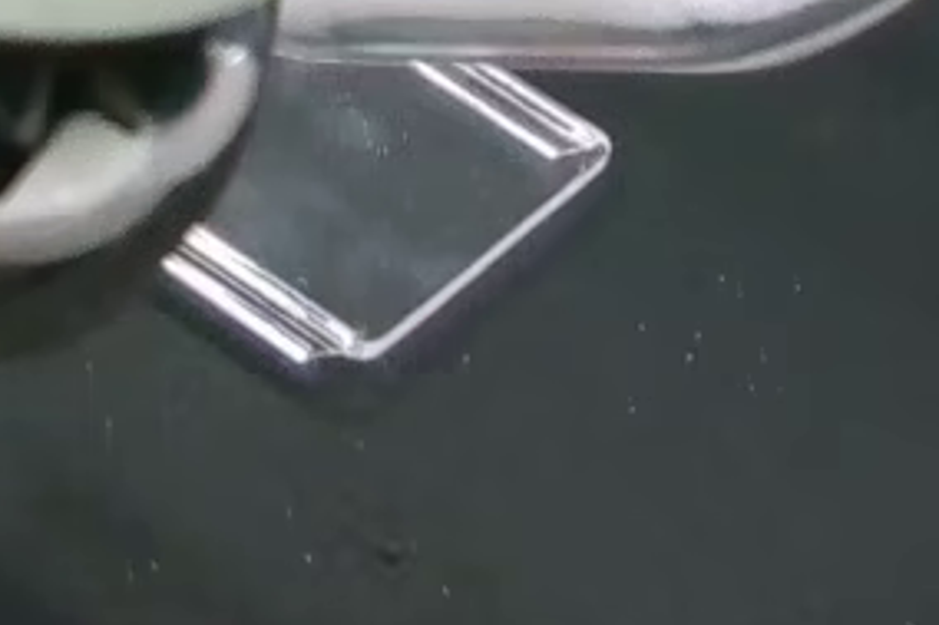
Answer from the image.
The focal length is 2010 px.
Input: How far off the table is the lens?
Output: The camera is at 0.243 metres.
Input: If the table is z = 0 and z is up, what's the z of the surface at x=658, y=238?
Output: It's 0.000 metres up.
